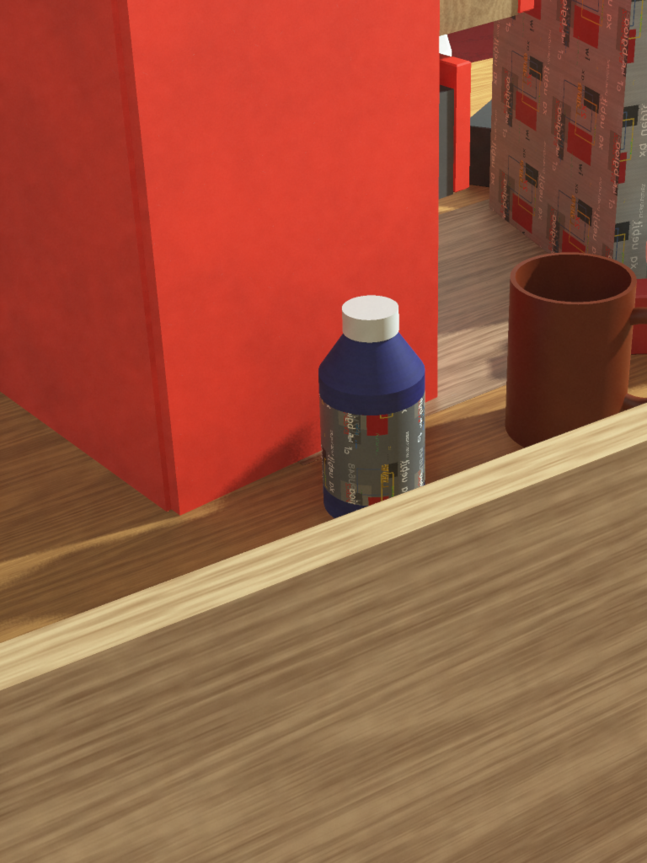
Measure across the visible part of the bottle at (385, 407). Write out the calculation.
Real size: about 5.7 cm
Opposite edges: (319, 407), (425, 407)
Apparent size = 425 - 319 = 106 px
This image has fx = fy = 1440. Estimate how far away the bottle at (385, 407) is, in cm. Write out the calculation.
Depth = focal length * real size / apparent size = 1440 * 5.7 / 106 = 77.4 cm
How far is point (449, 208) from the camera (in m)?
1.197
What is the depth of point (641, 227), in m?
1.011
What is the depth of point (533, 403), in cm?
84.4
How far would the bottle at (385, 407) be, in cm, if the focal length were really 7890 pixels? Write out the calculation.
Depth = focal length * real size / apparent size = 7890 * 5.7 / 106 = 424.3 cm
